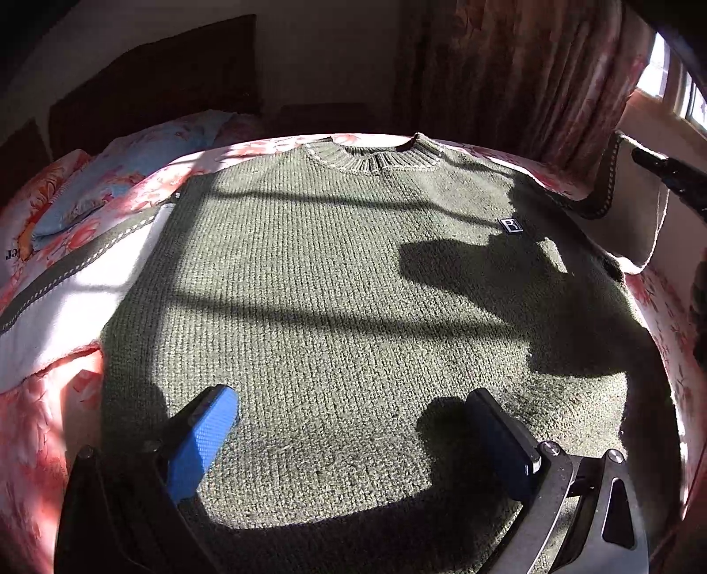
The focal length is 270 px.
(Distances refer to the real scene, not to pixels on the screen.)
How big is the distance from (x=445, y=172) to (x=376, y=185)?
7.8cm

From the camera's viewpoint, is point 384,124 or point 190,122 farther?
point 384,124

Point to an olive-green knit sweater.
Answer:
(336,283)

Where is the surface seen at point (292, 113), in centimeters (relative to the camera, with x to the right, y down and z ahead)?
(-30.0, -99.1, 111.1)

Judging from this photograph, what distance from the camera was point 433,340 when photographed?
4.95 inches

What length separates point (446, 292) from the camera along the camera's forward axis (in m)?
0.142

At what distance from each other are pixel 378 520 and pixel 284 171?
0.246m

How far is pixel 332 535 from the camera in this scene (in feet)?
0.244

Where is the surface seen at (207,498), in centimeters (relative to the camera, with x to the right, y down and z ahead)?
(-5.8, 7.7, 7.8)

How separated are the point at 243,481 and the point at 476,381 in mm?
110

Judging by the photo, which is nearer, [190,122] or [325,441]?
[325,441]

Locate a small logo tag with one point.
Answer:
[511,225]

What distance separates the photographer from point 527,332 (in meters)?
0.127

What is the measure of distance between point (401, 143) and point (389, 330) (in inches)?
11.15

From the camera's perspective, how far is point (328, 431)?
0.330ft

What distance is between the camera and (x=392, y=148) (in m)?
0.240

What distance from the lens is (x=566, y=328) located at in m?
0.127

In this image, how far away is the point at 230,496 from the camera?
80 millimetres

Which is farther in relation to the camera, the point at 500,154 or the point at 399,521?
the point at 500,154
